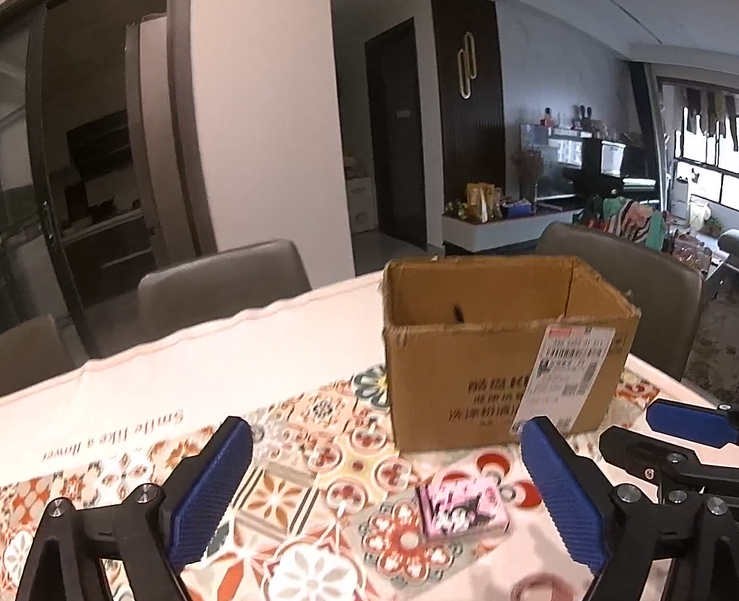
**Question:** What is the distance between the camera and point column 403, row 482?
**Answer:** Point column 403, row 482 sits about 30.5 cm away.

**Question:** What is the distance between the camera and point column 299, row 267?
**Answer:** Point column 299, row 267 sits about 72.8 cm away.

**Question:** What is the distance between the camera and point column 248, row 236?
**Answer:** Point column 248, row 236 sits about 140.3 cm away.

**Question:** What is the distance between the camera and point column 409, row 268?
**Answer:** Point column 409, row 268 sits about 39.6 cm away.

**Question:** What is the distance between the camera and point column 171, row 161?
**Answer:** Point column 171, row 161 sits about 123.0 cm away.

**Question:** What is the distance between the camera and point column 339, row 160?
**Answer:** Point column 339, row 160 sits about 145.1 cm away.

